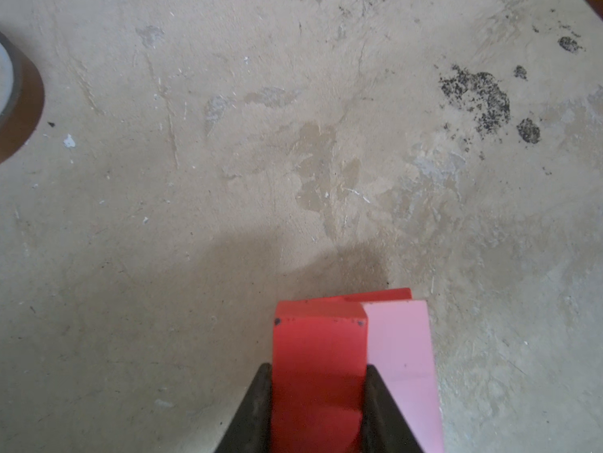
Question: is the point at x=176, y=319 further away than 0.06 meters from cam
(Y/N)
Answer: Y

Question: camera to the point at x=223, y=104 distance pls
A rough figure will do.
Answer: 0.18 meters

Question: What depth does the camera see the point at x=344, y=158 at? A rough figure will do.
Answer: 0.18 meters

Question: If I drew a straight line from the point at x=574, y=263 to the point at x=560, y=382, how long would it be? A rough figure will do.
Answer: 0.07 meters

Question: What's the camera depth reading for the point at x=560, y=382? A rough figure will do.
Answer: 0.15 meters

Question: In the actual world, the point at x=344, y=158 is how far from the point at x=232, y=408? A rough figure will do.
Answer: 0.15 meters

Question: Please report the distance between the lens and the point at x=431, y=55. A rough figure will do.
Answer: 0.20 meters

